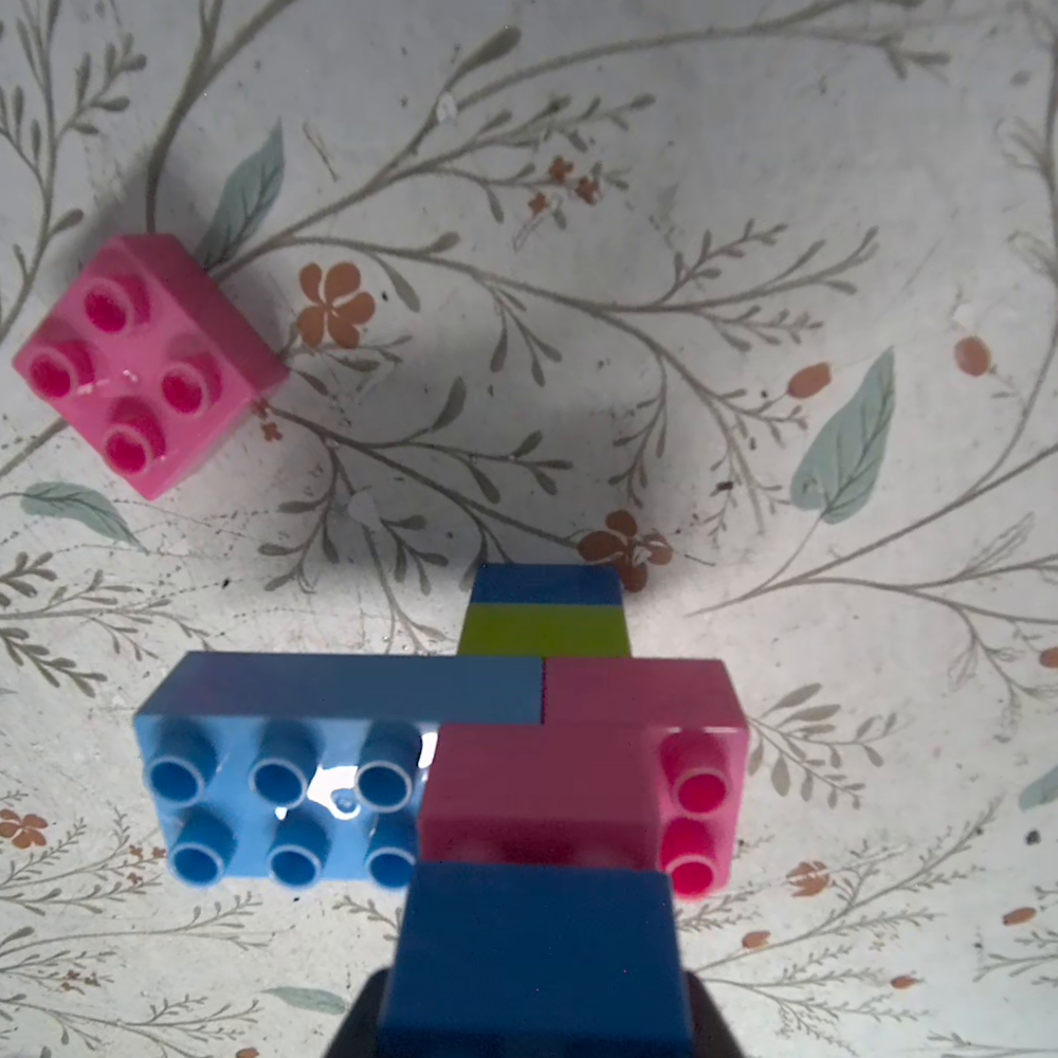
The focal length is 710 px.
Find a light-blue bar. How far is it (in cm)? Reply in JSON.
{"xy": [272, 773], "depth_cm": 11.3}
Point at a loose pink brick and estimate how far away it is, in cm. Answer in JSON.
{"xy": [150, 362], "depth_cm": 12.6}
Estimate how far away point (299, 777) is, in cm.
10.9
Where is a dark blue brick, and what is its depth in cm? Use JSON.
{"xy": [535, 948], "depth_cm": 7.9}
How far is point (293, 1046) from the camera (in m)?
0.23
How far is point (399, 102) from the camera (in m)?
0.12
